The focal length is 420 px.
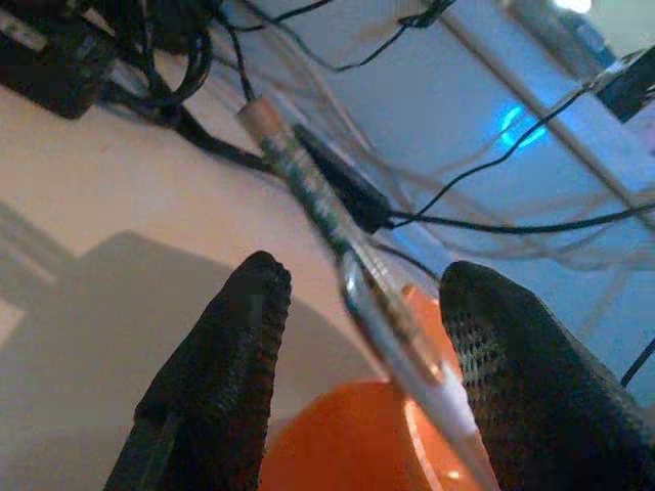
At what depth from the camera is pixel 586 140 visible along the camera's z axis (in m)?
0.396

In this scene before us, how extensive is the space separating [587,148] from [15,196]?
0.456m

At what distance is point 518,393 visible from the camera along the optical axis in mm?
66

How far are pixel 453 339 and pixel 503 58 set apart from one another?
38.6 cm

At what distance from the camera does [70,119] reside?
8.46 inches

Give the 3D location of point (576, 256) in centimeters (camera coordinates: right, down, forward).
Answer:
(27.9, 0.5, 45.0)

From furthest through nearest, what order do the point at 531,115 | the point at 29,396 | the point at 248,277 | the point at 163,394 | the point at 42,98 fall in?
1. the point at 531,115
2. the point at 42,98
3. the point at 29,396
4. the point at 248,277
5. the point at 163,394

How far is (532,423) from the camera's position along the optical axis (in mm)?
63

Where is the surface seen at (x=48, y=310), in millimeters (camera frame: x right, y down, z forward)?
(-91, 19, 134)

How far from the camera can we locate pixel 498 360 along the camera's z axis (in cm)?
7.2

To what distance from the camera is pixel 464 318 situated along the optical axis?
0.295ft

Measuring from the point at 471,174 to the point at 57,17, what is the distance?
14.82 inches

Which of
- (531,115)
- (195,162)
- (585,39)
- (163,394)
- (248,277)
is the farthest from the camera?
(531,115)

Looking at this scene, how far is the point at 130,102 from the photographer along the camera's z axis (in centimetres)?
25.4

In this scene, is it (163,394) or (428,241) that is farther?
(428,241)

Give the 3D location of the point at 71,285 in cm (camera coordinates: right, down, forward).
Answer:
(-9.1, 1.2, 14.6)

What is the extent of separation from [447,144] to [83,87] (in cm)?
34.1

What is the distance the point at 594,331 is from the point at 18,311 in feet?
1.775

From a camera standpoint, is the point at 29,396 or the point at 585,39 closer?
the point at 29,396

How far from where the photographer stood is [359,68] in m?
0.429

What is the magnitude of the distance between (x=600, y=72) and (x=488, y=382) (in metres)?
0.387

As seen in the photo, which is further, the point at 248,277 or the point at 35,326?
the point at 35,326

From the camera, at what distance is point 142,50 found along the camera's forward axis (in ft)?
0.926
